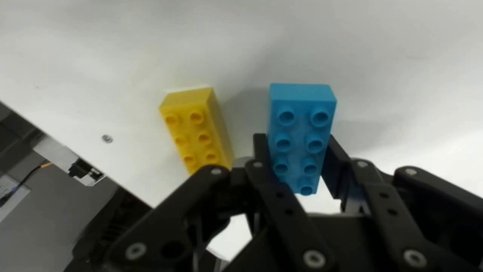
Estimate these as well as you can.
The blue block at pixel (302,113): how wide (cm)? Format: JSON
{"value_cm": 3}
Compute the real length of the blue block at pixel (302,113). Answer in cm. Format: JSON
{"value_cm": 6}
Tell me: the blue block at pixel (302,113) or the yellow block at pixel (196,128), which is nearer the camera? Format: JSON
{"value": "blue block"}
What distance is the white counter at pixel (94,64) from the camera at (cm)? Format: JSON
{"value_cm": 18}
